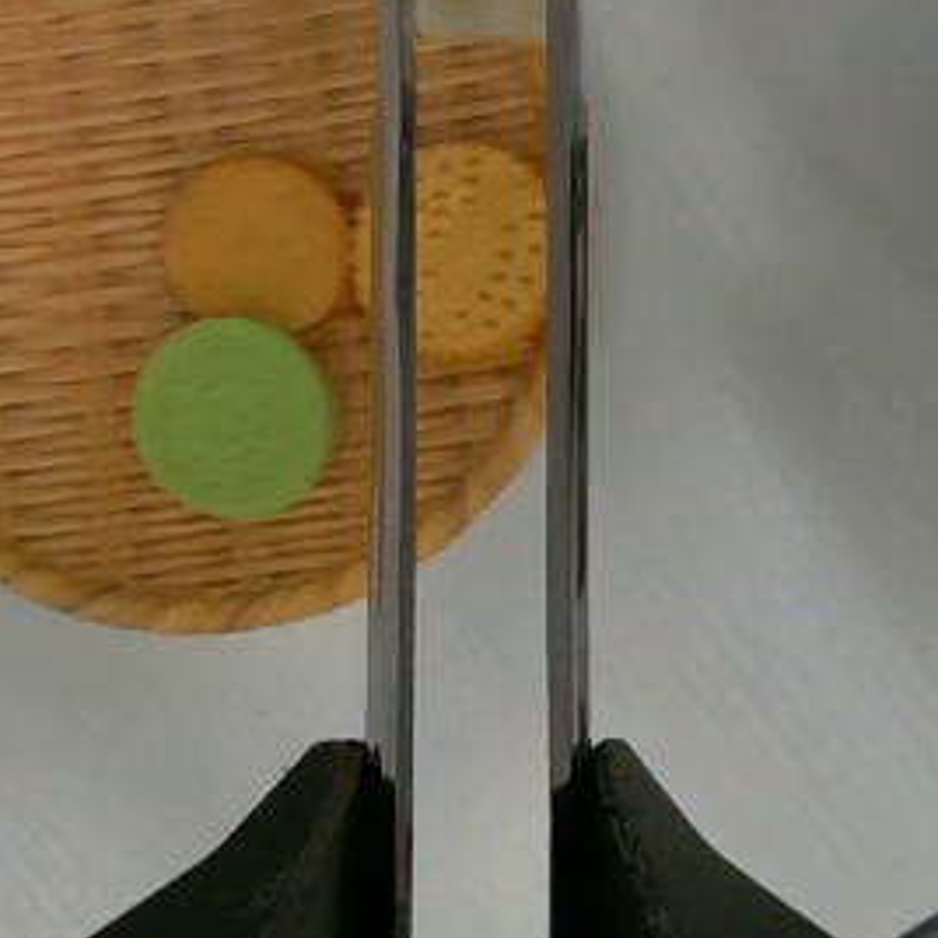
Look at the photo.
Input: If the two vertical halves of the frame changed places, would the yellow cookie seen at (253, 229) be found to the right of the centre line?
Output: Yes
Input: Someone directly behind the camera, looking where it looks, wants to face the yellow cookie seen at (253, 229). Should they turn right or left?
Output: Left
